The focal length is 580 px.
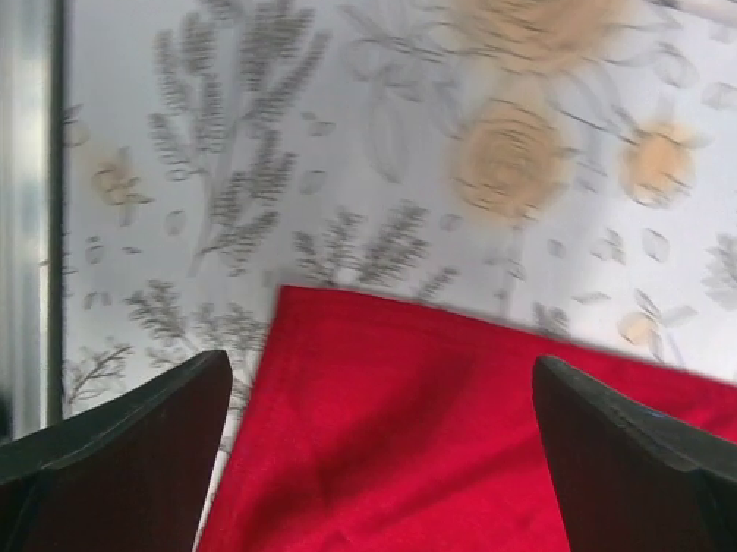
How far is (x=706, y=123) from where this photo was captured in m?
0.141

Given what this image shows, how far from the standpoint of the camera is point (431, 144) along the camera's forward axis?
0.142 meters

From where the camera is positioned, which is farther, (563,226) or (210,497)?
(210,497)

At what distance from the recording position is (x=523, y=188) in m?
0.146

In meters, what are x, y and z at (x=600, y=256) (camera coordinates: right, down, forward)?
(0.063, -0.005, 0.154)

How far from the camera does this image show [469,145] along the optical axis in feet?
0.466

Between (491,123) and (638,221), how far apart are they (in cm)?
4.8

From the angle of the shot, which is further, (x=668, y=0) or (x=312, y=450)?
(x=312, y=450)

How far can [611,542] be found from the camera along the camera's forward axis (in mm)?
96

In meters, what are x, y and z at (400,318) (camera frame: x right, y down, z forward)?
(0.009, 0.012, 0.160)

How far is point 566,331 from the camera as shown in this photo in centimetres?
16.3

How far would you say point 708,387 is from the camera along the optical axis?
17.1cm

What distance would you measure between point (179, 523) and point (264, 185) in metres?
0.080

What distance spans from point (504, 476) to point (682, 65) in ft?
0.422

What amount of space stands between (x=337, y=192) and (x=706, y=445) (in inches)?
3.84

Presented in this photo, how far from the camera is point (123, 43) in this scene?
0.433 feet

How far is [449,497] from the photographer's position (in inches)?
7.32

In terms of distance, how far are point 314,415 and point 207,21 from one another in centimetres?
10.9

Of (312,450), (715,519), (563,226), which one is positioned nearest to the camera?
(715,519)

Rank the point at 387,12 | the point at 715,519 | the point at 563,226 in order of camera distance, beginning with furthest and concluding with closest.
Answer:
the point at 563,226 → the point at 387,12 → the point at 715,519

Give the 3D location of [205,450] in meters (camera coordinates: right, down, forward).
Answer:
(-0.038, 0.041, 0.133)

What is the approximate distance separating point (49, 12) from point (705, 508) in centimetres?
15.4

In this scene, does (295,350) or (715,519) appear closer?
(715,519)
